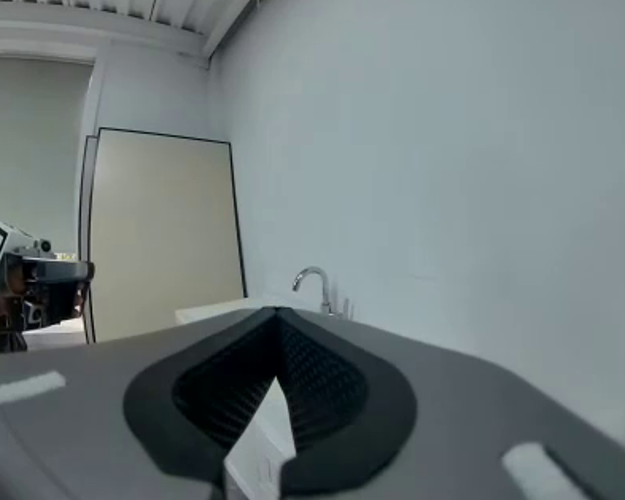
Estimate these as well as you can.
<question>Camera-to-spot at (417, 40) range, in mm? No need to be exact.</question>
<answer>Approx. 550 millimetres.</answer>
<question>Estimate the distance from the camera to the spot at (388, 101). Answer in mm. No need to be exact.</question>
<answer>Approx. 679 millimetres.</answer>
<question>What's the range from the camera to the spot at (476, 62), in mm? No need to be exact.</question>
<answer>Approx. 461 millimetres.</answer>
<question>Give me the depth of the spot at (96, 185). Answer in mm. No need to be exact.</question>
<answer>Approx. 988 millimetres.</answer>
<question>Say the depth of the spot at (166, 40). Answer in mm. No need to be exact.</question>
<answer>Approx. 1300 millimetres.</answer>
